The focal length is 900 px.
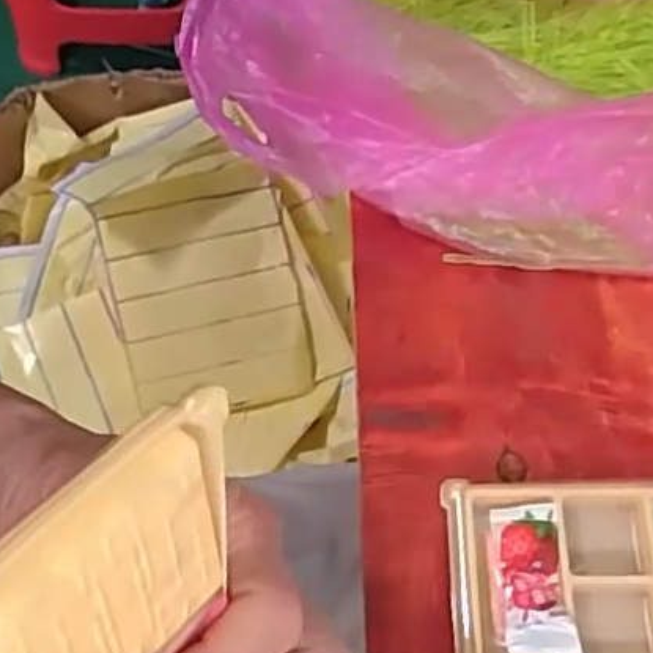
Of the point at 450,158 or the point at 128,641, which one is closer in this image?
the point at 128,641

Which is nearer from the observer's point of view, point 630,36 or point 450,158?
point 450,158

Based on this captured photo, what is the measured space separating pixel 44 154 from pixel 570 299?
0.706 meters

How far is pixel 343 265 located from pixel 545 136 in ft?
1.889

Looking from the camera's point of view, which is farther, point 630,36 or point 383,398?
point 630,36

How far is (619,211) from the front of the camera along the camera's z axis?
1.262 ft

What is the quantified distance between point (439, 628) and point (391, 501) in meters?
0.051

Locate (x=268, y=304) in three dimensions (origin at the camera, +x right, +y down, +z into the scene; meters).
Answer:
(-0.056, -0.021, 0.872)

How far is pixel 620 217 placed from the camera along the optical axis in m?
0.386

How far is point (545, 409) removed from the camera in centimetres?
37.0

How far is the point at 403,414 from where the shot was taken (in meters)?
0.370

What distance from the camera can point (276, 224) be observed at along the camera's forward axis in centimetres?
88.3

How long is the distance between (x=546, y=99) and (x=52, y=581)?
28.3 cm

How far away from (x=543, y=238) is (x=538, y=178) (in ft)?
0.097

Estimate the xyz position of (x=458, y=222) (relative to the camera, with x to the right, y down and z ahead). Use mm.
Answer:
(57, -45, 390)

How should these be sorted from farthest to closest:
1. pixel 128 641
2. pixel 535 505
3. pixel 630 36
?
pixel 630 36 → pixel 535 505 → pixel 128 641

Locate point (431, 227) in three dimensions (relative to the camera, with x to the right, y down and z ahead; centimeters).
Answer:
(4.6, -4.4, 39.5)

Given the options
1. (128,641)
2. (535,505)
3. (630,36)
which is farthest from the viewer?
(630,36)

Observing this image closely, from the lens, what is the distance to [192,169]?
865 millimetres

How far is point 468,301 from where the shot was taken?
1.299 ft

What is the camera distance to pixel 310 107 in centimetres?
38.2

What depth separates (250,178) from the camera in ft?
2.875

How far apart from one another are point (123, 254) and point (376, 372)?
53.6 cm
